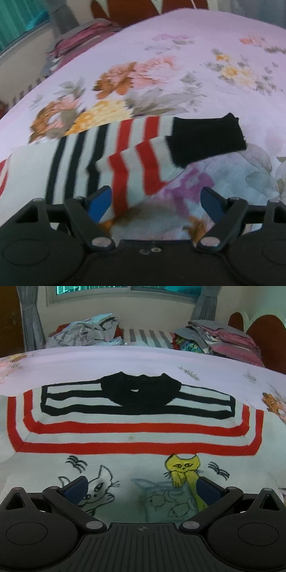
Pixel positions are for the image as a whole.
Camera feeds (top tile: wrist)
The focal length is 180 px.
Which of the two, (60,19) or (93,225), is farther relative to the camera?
(60,19)

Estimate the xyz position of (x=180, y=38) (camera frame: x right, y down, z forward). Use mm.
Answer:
(89, -265, 404)

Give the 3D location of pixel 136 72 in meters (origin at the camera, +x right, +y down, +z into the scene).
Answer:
(-0.015, -0.139, 0.346)

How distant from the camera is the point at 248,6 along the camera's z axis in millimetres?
455

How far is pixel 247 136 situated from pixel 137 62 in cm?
28.3

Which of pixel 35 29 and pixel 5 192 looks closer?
pixel 5 192

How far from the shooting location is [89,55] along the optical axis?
1.634 feet

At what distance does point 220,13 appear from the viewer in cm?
49.6

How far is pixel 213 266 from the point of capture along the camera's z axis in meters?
0.04

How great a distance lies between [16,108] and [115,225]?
1.628 ft

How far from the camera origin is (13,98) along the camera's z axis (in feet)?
4.62

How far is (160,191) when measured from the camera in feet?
0.60

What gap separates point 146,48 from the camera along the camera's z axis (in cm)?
40.7

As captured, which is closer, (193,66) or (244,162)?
(244,162)

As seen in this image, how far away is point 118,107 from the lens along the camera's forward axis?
29.2 centimetres

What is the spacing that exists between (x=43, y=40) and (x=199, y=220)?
1.92m

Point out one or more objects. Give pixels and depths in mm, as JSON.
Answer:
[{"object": "pink floral sheet", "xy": [235, 72], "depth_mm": 270}]

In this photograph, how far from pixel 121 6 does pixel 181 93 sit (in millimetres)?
1228
